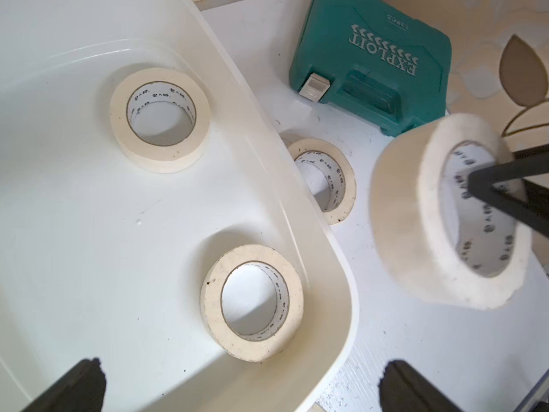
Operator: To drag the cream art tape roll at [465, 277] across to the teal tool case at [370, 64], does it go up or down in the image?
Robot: up
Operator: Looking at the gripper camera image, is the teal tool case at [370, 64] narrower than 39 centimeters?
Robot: yes
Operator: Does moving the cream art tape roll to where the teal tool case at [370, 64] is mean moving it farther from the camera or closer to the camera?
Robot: farther
